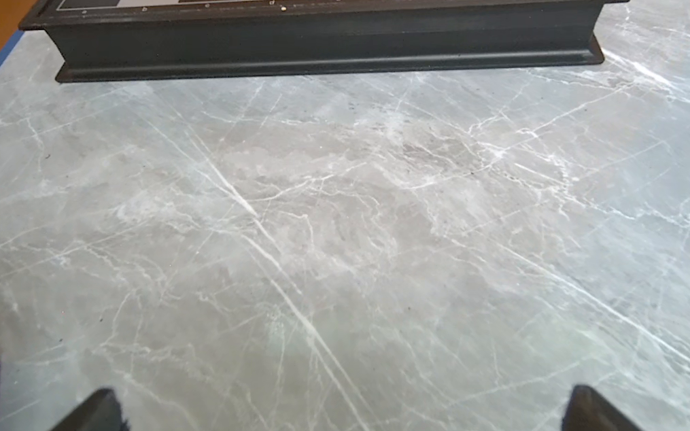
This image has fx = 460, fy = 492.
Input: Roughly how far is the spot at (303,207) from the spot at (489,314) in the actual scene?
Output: 8.9 cm
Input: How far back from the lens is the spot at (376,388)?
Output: 16.9 cm
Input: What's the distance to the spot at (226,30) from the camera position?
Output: 23.1 cm
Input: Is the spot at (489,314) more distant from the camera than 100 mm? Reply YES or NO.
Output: YES
